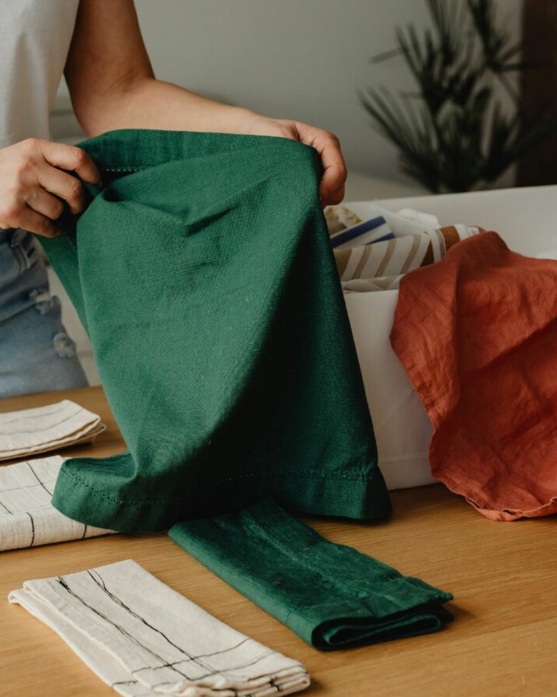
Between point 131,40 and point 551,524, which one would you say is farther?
point 131,40

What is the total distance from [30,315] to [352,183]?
218 cm

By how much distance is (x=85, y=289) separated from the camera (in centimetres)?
84

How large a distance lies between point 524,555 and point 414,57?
11.3 ft

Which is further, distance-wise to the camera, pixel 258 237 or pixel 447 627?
pixel 258 237

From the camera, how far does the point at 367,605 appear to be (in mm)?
601

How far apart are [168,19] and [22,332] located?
2682 mm

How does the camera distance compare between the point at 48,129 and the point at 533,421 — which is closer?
the point at 533,421

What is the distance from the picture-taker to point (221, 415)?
714 mm

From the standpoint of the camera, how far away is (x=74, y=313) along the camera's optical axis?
2.57 meters

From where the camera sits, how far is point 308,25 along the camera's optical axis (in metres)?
3.78

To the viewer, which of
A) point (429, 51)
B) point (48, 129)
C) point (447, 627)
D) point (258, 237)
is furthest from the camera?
point (429, 51)

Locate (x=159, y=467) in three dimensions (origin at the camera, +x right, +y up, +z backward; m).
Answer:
(-0.08, -0.08, -0.72)

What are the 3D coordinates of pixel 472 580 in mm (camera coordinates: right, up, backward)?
(128, -153, -672)

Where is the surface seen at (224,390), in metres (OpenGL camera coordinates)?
(-0.04, -0.03, -0.72)

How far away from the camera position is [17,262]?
1.15 meters

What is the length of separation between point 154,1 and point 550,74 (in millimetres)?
1562

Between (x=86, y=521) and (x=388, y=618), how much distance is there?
0.79 ft

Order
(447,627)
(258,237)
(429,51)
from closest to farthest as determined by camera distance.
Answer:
(447,627), (258,237), (429,51)

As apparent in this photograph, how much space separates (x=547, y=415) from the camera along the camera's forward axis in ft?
2.70

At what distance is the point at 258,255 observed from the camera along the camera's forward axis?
746mm

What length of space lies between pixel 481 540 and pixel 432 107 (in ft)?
10.3

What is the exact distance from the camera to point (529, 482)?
31.6 inches
